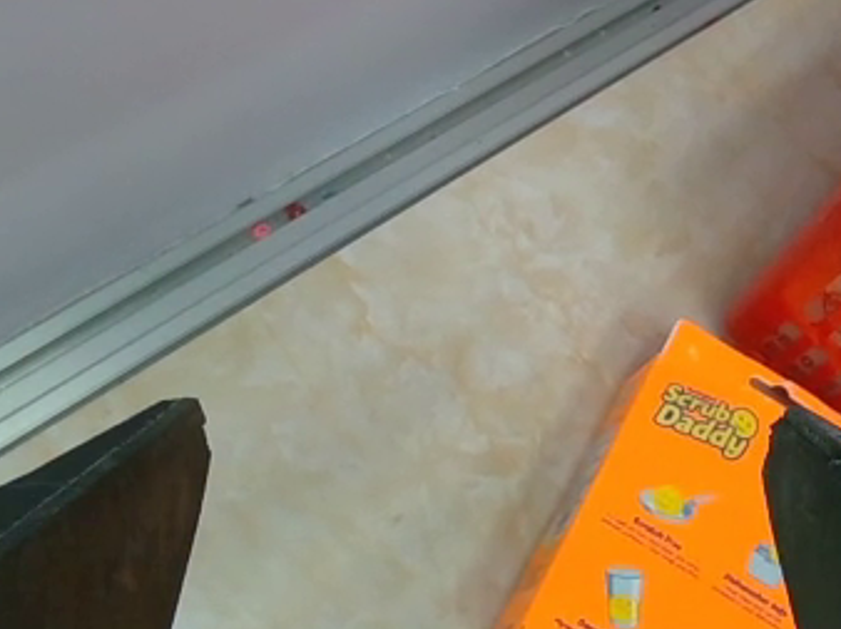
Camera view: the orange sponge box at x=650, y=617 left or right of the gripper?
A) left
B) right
B) right
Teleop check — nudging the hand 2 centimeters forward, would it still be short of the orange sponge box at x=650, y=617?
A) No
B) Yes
B) Yes
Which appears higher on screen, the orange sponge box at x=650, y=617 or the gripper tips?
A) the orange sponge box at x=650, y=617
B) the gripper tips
B) the gripper tips
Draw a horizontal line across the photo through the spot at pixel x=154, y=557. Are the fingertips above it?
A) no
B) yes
B) yes
